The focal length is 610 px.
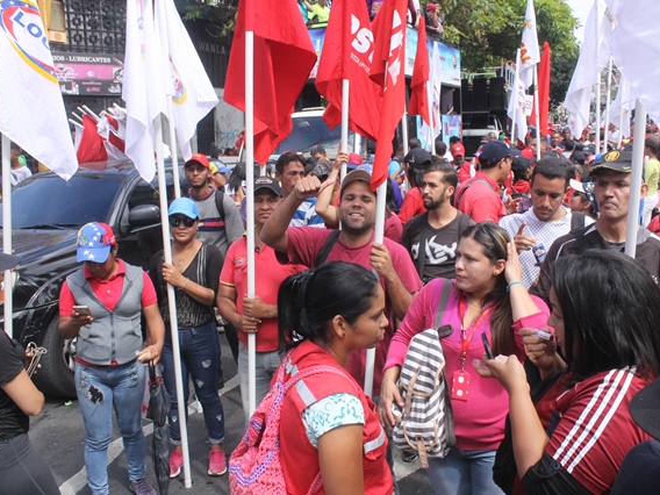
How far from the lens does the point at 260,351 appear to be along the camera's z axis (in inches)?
147

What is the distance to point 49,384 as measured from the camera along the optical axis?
5188 mm

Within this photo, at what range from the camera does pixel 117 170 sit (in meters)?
6.61

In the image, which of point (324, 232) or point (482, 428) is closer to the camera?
point (482, 428)

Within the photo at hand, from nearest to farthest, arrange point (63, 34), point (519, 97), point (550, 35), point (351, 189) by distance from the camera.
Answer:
point (351, 189) → point (519, 97) → point (63, 34) → point (550, 35)

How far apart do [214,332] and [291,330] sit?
7.12ft

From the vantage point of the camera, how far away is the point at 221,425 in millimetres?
4297

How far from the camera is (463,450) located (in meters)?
2.60

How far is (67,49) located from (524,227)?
14.0m

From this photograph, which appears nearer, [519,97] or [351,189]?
[351,189]

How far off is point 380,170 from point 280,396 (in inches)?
59.8

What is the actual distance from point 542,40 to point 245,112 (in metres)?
32.4

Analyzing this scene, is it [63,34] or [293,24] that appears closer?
[293,24]

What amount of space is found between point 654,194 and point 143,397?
6.36 metres

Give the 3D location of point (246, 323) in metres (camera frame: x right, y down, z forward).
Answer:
(-0.48, 0.44, 3.53)

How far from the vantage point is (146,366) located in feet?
13.0

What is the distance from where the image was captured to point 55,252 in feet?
17.4

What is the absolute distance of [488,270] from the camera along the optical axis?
262cm

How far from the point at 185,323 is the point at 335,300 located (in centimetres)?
235

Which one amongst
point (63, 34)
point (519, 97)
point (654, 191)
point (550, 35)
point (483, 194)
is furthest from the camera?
point (550, 35)

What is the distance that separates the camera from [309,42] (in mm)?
3707

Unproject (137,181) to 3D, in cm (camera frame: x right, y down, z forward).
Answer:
(-199, -68, 643)

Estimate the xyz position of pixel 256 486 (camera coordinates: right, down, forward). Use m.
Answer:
(-0.23, 0.74, 1.92)
